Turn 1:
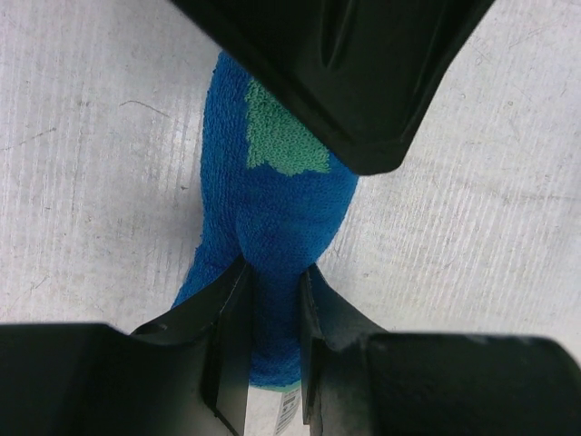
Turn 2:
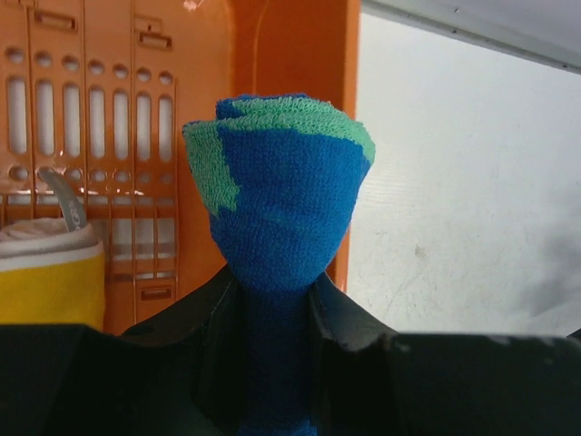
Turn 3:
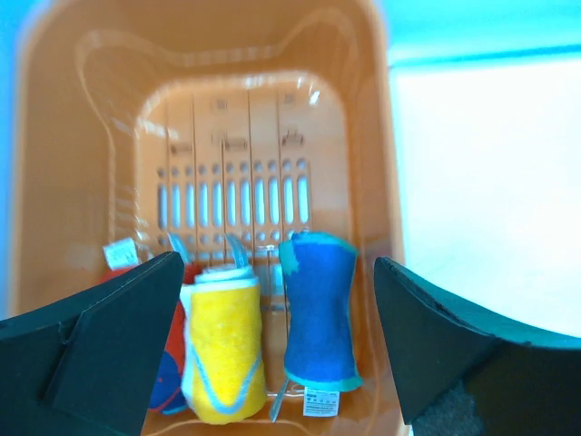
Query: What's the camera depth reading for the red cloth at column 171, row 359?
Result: It's 32.9 centimetres away.
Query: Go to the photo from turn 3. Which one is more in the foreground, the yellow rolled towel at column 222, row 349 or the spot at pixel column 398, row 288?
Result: That would be the spot at pixel column 398, row 288.
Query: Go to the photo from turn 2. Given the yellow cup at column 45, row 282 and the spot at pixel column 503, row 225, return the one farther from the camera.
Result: The spot at pixel column 503, row 225 is more distant.
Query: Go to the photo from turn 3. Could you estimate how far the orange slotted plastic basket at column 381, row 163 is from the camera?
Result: The depth is 24.9 centimetres.
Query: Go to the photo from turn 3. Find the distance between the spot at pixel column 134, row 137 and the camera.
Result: Somewhere near 40.2 centimetres.
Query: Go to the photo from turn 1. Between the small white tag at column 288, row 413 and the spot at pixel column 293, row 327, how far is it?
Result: Around 9.3 centimetres.
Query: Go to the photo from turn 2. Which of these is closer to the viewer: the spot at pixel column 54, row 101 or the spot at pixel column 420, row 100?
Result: The spot at pixel column 54, row 101 is closer to the camera.
